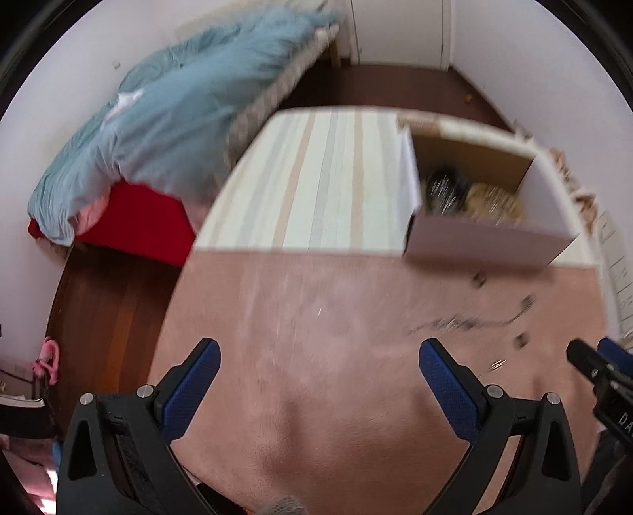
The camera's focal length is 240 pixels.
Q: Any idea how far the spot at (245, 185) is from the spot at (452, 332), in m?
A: Somewhere around 0.302 m.
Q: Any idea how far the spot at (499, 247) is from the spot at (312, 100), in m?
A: Somewhere around 1.549 m.
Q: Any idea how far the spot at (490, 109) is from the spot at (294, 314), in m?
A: Somewhere around 1.734 m.
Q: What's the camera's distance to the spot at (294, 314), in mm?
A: About 217 mm.
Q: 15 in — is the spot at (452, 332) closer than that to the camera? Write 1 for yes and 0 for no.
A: 1
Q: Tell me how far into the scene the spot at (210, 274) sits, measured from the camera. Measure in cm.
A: Depth: 25.2 cm.
